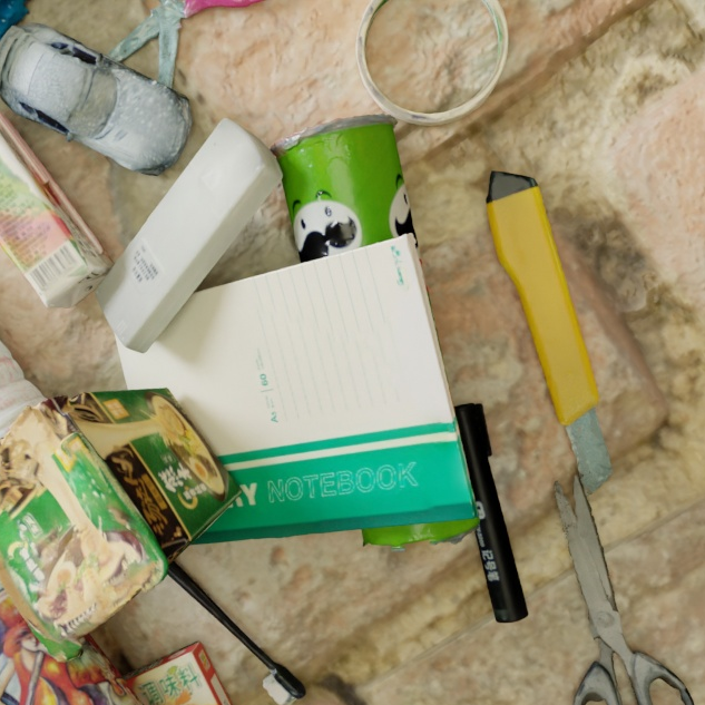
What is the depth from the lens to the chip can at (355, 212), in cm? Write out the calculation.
Edge pixels: (330, 122), (416, 543)
True size across the view ≈ 24.2 cm
Size in the image = √((416 − 330)² + (543 − 122)²) = 430 px
Focal length ≈ 1020 px
Depth = focal length × true size ÷ size in the image = 1020 × 24.2 ÷ 430 = 57.4 cm
